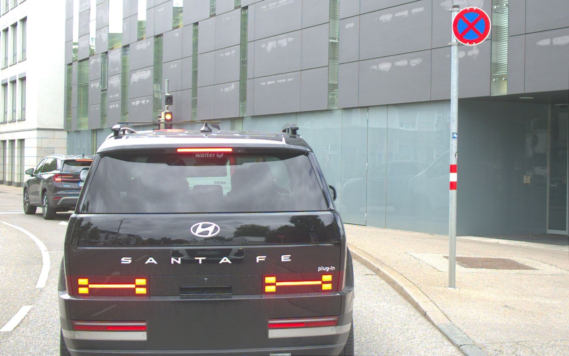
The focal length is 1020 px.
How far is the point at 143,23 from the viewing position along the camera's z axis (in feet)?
129

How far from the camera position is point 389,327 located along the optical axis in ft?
30.3

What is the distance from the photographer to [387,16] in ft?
75.0

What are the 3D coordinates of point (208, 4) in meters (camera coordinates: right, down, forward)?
(-2.42, -5.49, 33.15)

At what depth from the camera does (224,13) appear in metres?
32.0

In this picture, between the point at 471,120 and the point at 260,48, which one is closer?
the point at 471,120

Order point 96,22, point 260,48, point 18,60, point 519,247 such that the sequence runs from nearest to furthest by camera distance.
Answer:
1. point 519,247
2. point 260,48
3. point 96,22
4. point 18,60

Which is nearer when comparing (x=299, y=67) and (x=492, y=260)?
(x=492, y=260)

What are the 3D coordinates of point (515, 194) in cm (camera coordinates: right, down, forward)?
(487, 41, 2118)

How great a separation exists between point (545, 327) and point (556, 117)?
43.6ft

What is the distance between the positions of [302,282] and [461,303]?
472 centimetres

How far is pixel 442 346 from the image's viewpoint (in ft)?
27.4

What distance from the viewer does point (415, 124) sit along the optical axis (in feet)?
72.3

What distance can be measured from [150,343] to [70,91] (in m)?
51.2

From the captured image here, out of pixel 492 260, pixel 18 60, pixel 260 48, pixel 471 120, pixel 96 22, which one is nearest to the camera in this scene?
pixel 492 260

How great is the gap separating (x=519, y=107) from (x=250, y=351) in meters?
16.3

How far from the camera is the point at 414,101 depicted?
21965mm

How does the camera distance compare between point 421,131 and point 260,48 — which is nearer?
point 421,131

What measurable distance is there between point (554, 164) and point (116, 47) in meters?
25.2

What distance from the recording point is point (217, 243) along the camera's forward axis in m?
5.87

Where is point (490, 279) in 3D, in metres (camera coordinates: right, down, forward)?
(2.54, 1.27, 12.41)

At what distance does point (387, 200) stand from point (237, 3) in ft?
33.9

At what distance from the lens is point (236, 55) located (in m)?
30.8
